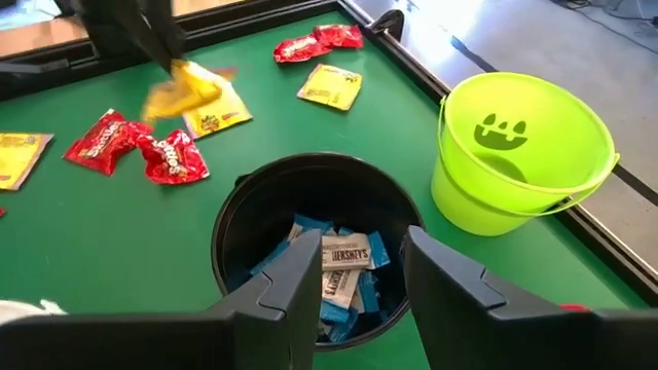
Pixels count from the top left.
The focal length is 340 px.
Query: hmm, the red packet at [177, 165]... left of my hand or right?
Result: Pretty sure it's left.
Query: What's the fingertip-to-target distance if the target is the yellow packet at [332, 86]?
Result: Close to 40.4 cm.
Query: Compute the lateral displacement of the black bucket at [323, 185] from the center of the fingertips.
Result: My estimate is 2.2 cm to the left.
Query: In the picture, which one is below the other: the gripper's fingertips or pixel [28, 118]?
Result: The gripper's fingertips appear below pixel [28, 118] in the picture.
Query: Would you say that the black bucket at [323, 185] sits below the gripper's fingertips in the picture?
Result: No.
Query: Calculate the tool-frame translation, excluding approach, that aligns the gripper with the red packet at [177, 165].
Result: You'd move 19.1 cm to the left and 5.7 cm down.
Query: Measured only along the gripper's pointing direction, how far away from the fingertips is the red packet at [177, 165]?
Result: That'd be 26.5 cm.
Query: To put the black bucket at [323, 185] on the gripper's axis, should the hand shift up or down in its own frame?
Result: It's down.
